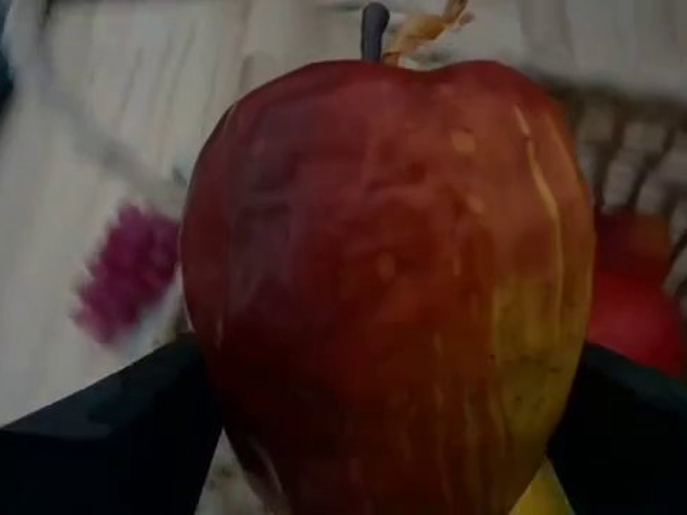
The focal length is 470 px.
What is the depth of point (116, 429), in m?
0.057
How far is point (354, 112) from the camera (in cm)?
6.5
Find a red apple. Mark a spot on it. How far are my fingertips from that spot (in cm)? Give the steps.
Where the fingertips would meet: at (382, 343), depth ≈ 11.0 cm
Red apple: at (395, 272), depth ≈ 6.3 cm
Ahead = object depth - fingertip depth = 6.3 - 11.0 = -4.7 cm
Right of the fingertips ≈ -0.3 cm
Down from the fingertips ≈ -1.8 cm
Straight-line distance = sqrt(ahead^2 + right^2 + down^2) = sqrt((-4.7)^2 + (-0.3)^2 + (-1.8)^2) = 5.0 cm
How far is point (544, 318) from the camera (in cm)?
6.9
